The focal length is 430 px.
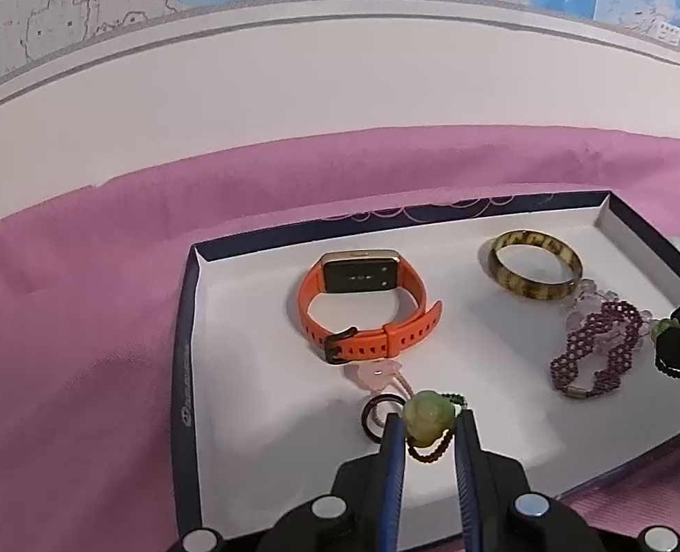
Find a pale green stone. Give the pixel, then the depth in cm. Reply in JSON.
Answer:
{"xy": [425, 412], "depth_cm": 12.3}

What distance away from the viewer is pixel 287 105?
310 mm

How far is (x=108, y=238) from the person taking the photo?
0.31 m

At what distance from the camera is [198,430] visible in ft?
0.58

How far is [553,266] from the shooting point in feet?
0.82

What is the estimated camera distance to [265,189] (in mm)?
318

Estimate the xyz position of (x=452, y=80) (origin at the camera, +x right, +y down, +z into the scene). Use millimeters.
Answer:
(85, -164, 317)

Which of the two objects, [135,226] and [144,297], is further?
[135,226]

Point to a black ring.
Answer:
[378,414]

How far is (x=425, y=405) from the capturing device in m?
0.12

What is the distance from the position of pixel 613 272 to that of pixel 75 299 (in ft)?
1.22

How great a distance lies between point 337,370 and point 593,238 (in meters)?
0.21

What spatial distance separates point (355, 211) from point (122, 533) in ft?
0.70

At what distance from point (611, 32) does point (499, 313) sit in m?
0.31

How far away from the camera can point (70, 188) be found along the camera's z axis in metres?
0.30

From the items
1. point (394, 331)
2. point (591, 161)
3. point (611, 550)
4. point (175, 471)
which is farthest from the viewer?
point (591, 161)

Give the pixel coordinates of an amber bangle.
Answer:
(534, 272)

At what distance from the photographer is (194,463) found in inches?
5.69

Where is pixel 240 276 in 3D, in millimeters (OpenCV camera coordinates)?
(-60, -1, 253)

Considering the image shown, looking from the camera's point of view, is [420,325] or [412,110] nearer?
[420,325]

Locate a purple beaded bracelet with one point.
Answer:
[600,348]

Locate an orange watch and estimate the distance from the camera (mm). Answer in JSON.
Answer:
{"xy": [364, 313], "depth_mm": 227}
